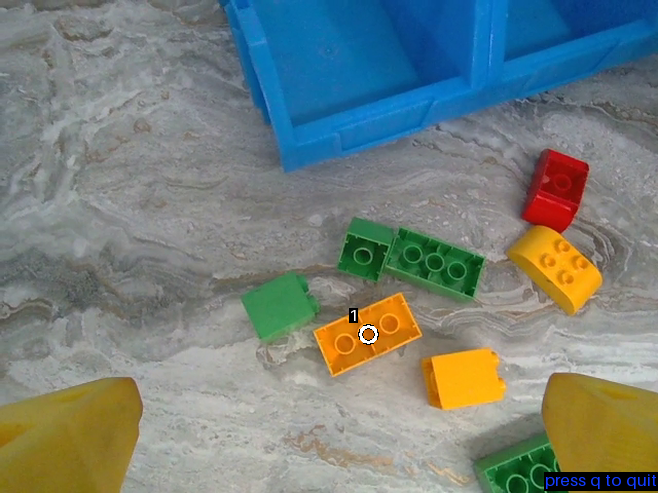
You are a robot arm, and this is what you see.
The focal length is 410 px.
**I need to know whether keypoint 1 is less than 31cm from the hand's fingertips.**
yes

